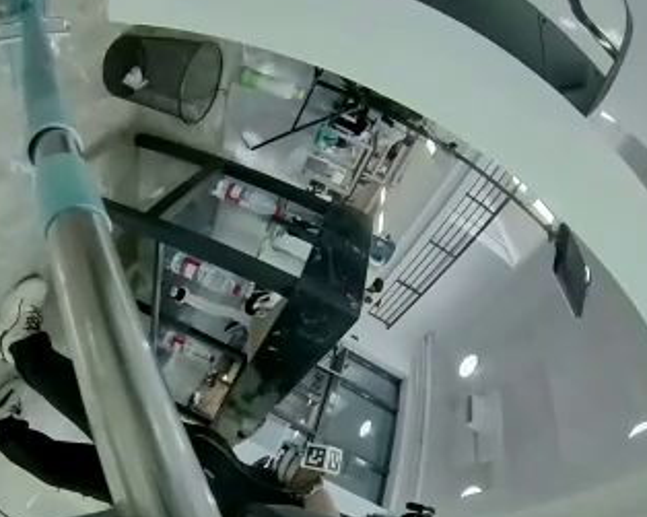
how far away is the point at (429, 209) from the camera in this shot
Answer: roughly 269.7 in
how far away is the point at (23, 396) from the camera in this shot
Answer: roughly 27.2 in
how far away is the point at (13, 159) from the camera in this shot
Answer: roughly 19.8 in
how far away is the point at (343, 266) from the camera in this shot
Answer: roughly 30.5 in
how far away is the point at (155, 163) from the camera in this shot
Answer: roughly 42.2 in
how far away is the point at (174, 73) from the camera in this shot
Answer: roughly 28.6 in
